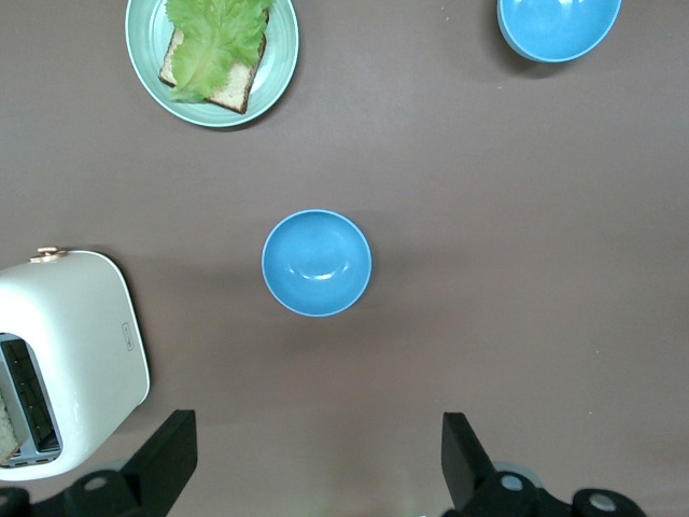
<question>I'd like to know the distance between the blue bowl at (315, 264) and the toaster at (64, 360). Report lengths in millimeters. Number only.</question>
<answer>297</answer>
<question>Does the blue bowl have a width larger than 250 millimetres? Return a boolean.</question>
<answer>False</answer>
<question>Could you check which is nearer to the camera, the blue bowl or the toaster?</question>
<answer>toaster</answer>
